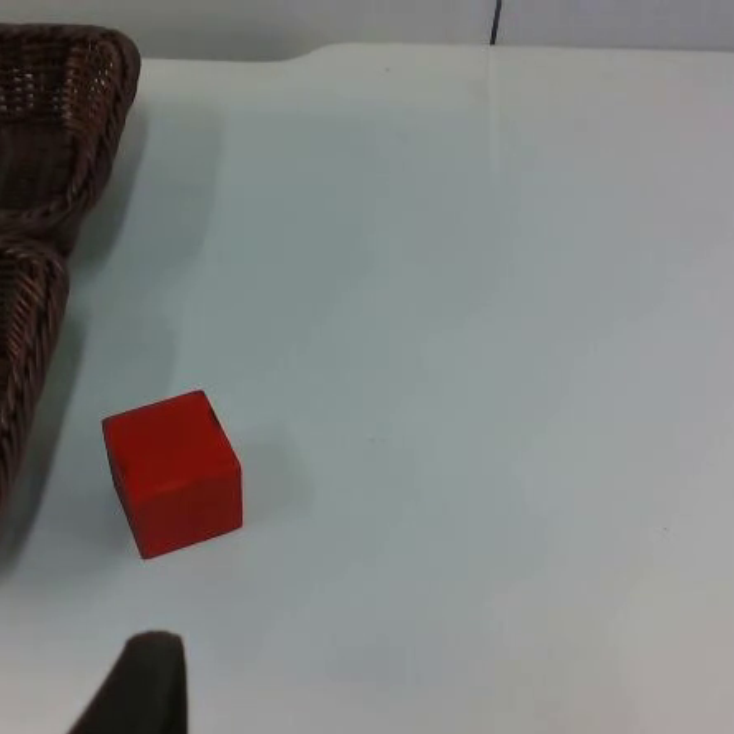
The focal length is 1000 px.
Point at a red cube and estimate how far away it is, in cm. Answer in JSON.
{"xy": [174, 462], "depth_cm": 43.1}
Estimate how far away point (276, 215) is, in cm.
61.3
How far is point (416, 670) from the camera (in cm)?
41.7
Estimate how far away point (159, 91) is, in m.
0.71
